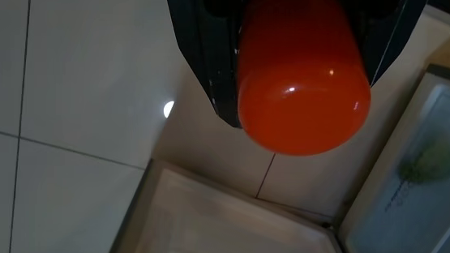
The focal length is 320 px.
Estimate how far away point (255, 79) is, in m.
0.062
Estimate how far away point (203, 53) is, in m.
0.071
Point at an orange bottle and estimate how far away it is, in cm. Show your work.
Pixel: (302, 72)
Edge pixels: (237, 70), (364, 70)
Size in the image = 364 - 237 = 127 px
True size: about 2.5 cm
Distance = focal length * true size / size in the image = 320 * 2.5 / 127 = 6.3 cm
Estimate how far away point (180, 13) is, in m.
0.065
